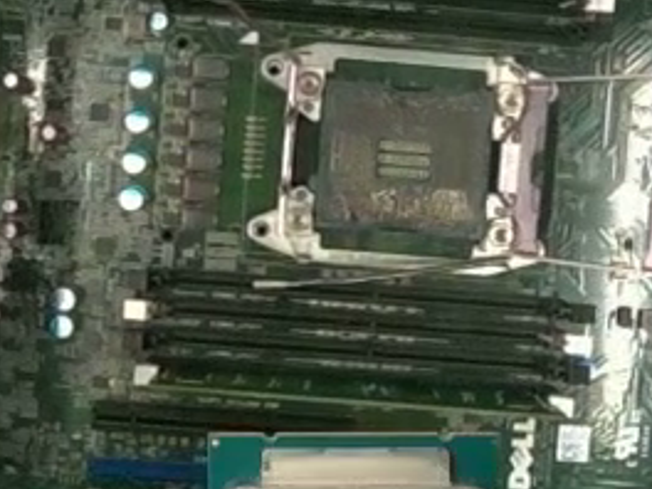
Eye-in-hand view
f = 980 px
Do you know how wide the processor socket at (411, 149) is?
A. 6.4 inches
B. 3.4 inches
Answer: B
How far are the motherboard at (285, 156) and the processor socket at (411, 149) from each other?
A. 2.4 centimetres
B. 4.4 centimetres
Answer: B
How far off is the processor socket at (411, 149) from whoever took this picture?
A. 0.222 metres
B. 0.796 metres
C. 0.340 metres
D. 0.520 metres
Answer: C
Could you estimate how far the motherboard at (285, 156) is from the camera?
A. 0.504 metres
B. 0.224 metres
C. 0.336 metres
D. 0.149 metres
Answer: C
